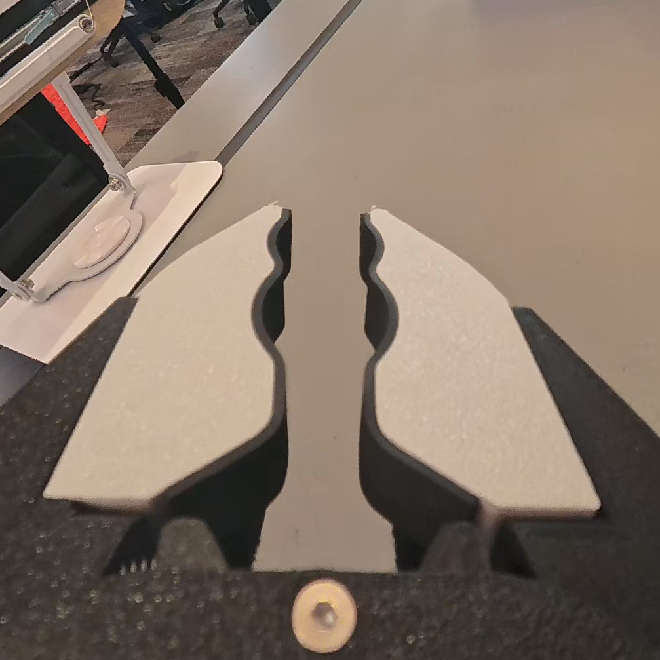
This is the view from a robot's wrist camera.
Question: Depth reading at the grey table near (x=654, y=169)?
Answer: It's 26.4 centimeters away.

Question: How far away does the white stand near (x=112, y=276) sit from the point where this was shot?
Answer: I'd estimate 43.9 centimeters.

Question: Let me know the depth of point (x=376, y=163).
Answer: Around 37.6 centimeters.

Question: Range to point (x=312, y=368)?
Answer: Somewhere near 29.3 centimeters.

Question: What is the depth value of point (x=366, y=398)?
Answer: Maybe 7.9 centimeters.

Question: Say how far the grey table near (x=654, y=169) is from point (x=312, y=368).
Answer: Just about 20.8 centimeters.

